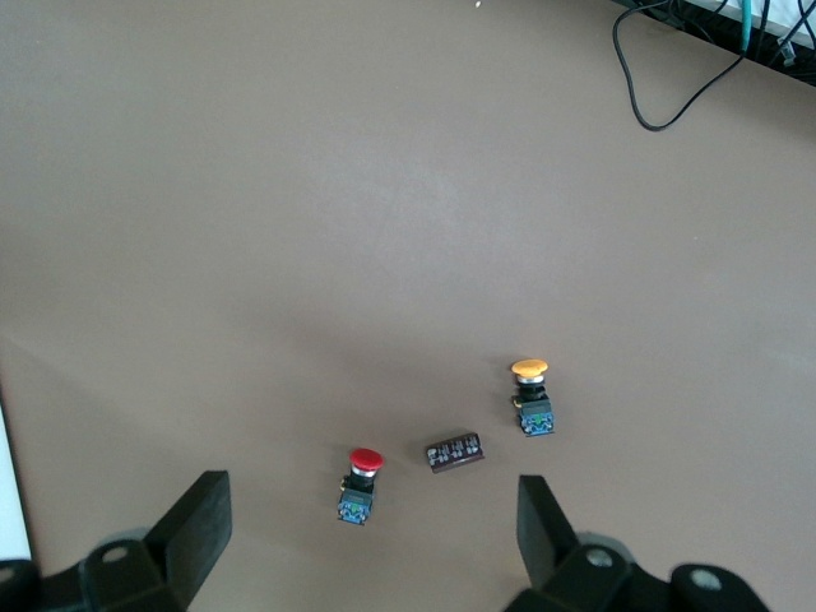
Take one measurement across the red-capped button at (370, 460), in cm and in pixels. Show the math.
Real size ≈ 3.6 cm
Edge pixels: (351, 460), (383, 460)
Apparent size = 383 − 351 = 32 px
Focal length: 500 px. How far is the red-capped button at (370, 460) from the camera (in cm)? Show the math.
Depth = focal length × real size / apparent size = 500 × 3.6 / 32 = 56.2 cm
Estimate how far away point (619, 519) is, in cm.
57.7
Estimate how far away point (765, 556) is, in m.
0.577
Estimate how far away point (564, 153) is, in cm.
54.4
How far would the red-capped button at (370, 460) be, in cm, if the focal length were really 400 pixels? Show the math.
Depth = focal length × real size / apparent size = 400 × 3.6 / 32 = 45.0 cm
